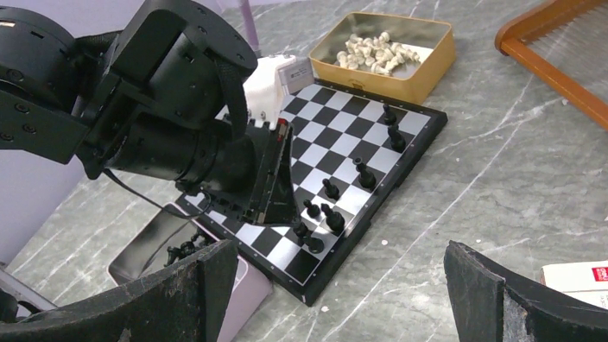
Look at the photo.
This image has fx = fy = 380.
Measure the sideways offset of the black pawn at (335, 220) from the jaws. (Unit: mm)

About 15 mm to the left, I think.

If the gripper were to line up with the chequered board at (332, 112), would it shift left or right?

The answer is left.

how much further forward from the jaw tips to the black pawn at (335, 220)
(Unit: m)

0.174 m ahead.

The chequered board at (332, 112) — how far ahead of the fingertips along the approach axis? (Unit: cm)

Approx. 35.9 cm.

